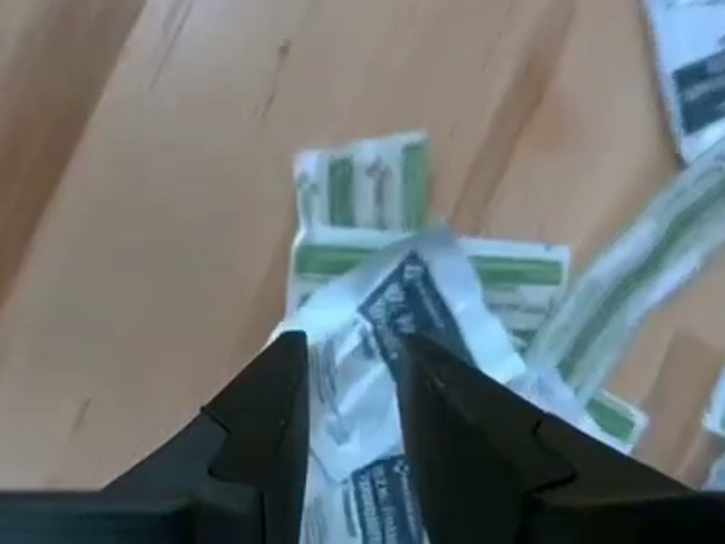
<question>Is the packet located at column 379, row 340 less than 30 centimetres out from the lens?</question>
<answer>yes</answer>
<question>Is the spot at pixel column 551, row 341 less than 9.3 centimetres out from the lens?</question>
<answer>no</answer>
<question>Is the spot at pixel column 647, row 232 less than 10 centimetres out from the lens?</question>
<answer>no</answer>
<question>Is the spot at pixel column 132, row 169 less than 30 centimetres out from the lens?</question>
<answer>yes</answer>
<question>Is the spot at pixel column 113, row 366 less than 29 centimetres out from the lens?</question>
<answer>yes</answer>
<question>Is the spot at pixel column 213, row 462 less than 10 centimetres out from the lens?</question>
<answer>yes</answer>
